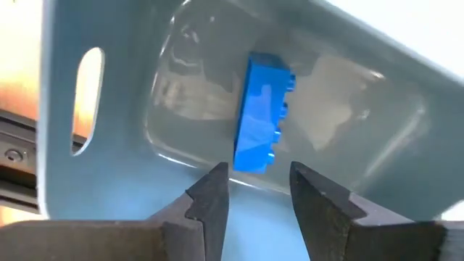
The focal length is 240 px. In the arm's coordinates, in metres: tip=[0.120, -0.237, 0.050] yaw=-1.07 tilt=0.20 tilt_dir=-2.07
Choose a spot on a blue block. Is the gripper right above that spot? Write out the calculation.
Blue block: pixel (261, 112)
Going straight down, the gripper lands at: (245, 137)
Error right in the image ~ 0.009 m
Error up in the image ~ 0.016 m
Image right, in the arm's axes = (cos(yaw), sin(yaw)) = (cos(-1.07), sin(-1.07)) = (0.480, -0.877)
Image up, in the arm's axes = (-sin(yaw), cos(yaw)) = (0.877, 0.480)
Move = error right * image right + error up * image up = 0.009 * (0.480, -0.877) + 0.016 * (0.877, 0.480) = (0.018, 0.000) m
Target = tip + move = (0.120, -0.237) + (0.018, 0.000) = (0.138, -0.237) m
Length of the move = sqrt(0.018**2 + 0.000**2) = 0.018 m
Lined up (within 0.02 m)? 0.018 < 0.02, so yes
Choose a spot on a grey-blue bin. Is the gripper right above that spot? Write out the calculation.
Grey-blue bin: pixel (66, 138)
Going straight down, the gripper lands at: (245, 137)
Error right in the image ~ -0.075 m
Error up in the image ~ 0.025 m
Image right, in the arm's axes = (cos(yaw), sin(yaw)) = (cos(-1.07), sin(-1.07)) = (0.480, -0.877)
Image up, in the arm's axes = (-sin(yaw), cos(yaw)) = (0.877, 0.480)
Move = error right * image right + error up * image up = -0.075 * (0.480, -0.877) + 0.025 * (0.877, 0.480) = (-0.014, 0.078) m
Target = tip + move = (0.120, -0.237) + (-0.014, 0.078) = (0.106, -0.159) m
Length of the move = sqrt((-0.014)**2 + 0.078**2) = 0.079 m
Lined up (within 0.02 m)? 0.079 >= 0.02, so no
